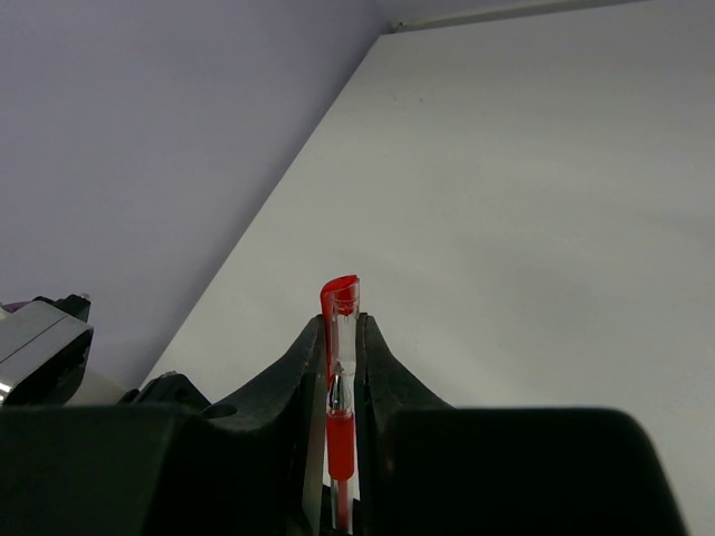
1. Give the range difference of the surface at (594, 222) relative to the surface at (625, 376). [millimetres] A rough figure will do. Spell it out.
sixty-five millimetres
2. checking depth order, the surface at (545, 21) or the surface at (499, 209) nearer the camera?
the surface at (499, 209)
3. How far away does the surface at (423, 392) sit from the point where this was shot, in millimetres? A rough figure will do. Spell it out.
eighty-six millimetres
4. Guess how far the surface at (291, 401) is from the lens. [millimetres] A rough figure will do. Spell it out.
eighty millimetres
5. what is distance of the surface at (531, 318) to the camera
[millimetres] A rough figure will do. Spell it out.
three hundred fifty-two millimetres
